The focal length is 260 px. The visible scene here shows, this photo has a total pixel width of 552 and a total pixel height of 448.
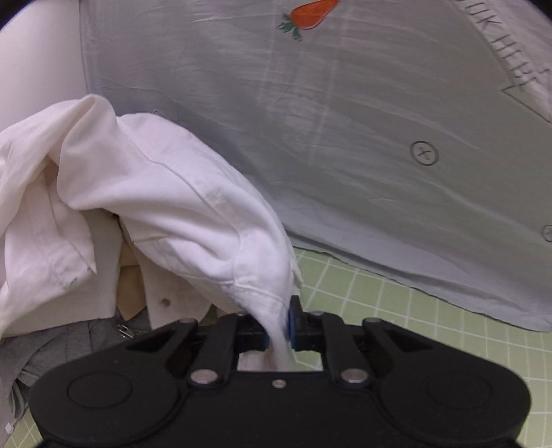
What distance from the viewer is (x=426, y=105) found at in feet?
0.608

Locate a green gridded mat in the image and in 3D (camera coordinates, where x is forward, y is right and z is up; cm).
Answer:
(396, 310), at (26.7, 13.1, -8.1)

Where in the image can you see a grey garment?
[62, 348]

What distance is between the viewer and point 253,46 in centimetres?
22.6

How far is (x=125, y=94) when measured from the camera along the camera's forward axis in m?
0.368

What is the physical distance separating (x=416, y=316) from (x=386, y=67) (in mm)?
262

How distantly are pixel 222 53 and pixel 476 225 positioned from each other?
36.0 cm

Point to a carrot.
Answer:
[310,13]

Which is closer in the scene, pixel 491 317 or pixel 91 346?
pixel 91 346

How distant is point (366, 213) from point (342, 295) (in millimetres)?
104

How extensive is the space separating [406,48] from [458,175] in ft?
0.439

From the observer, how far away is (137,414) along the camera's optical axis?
3.8 cm

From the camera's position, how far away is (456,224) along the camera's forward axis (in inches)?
9.57

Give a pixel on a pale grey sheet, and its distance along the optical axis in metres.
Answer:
[345, 137], 0.256 metres

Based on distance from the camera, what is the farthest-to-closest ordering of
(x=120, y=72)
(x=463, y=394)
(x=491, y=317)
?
(x=120, y=72), (x=491, y=317), (x=463, y=394)

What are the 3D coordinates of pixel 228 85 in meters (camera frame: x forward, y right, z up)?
(0.277, -0.066, 0.192)

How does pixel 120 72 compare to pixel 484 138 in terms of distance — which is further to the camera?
pixel 120 72

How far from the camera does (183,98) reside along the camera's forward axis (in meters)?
0.324

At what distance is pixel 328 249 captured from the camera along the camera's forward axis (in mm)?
340

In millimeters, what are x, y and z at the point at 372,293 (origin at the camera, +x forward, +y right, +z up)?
(288, 108, -64)

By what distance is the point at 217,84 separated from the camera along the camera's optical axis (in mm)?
282
